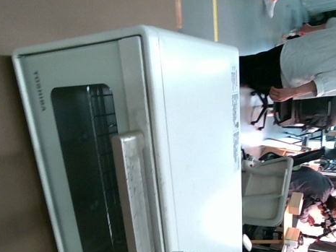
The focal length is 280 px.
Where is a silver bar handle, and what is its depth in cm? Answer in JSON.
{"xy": [134, 204], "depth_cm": 23.5}
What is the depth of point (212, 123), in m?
0.318
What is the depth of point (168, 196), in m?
0.253
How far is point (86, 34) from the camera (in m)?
0.401
